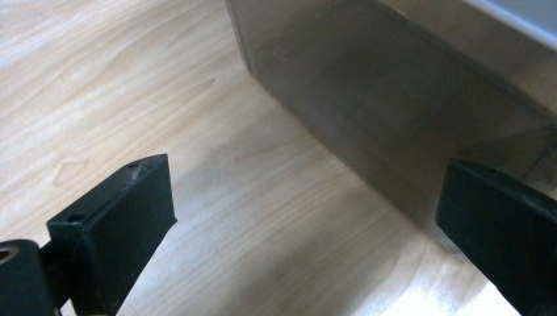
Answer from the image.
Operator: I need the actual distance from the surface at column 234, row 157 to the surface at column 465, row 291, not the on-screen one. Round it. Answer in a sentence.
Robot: The 3D distance between the surface at column 234, row 157 and the surface at column 465, row 291 comes to 14 centimetres.
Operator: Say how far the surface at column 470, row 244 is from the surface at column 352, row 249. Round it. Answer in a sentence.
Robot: distance from the surface at column 470, row 244 to the surface at column 352, row 249 is roughly 7 centimetres
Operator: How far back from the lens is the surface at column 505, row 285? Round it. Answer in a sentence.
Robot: The surface at column 505, row 285 lies at roughly 7 centimetres from the camera.
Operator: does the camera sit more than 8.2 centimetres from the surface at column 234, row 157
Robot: yes
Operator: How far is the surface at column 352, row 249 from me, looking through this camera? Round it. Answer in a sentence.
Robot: The distance from the camera to the surface at column 352, row 249 is 15 centimetres.
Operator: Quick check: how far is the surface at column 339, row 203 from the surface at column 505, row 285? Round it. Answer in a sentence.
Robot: The straight-line distance between the surface at column 339, row 203 and the surface at column 505, row 285 is 9 centimetres.
